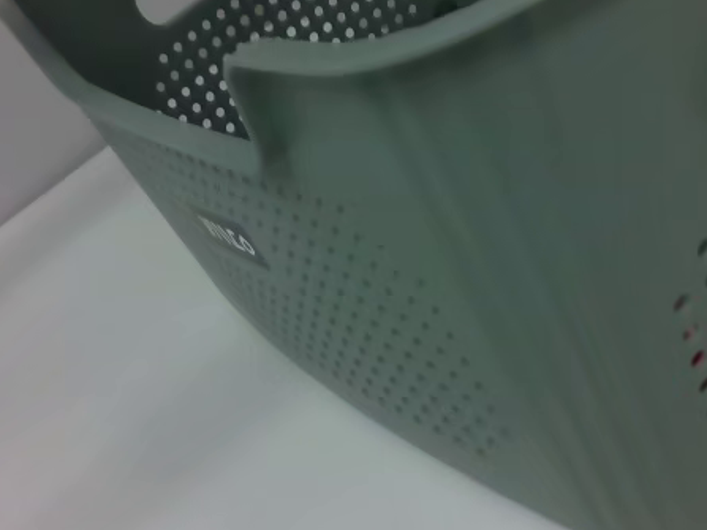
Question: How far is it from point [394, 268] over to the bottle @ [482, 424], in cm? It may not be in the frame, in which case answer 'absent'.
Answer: absent

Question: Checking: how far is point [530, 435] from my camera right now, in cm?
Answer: 27.1 cm

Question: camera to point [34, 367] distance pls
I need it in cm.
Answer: 57.2 cm

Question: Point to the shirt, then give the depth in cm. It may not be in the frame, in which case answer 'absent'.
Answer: absent

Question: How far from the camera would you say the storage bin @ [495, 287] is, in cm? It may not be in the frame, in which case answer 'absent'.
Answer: 22.6 cm

